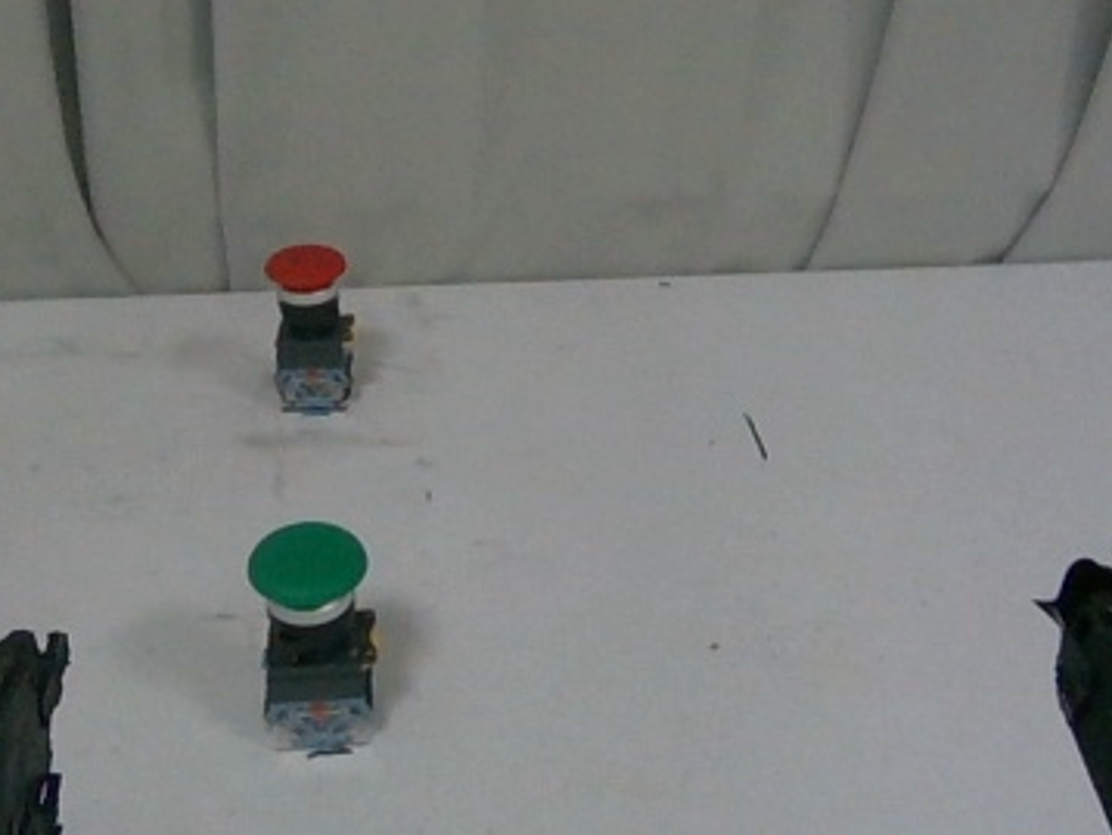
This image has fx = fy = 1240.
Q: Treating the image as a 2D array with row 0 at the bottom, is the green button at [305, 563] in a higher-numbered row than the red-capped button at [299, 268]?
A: No
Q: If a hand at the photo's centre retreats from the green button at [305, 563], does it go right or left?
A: Right
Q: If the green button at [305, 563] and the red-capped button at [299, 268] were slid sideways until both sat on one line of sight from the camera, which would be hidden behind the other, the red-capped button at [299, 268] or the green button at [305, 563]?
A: The red-capped button
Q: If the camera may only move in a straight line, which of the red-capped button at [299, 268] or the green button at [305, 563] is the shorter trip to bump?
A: The green button
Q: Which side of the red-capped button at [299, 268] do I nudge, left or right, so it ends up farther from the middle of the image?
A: Right
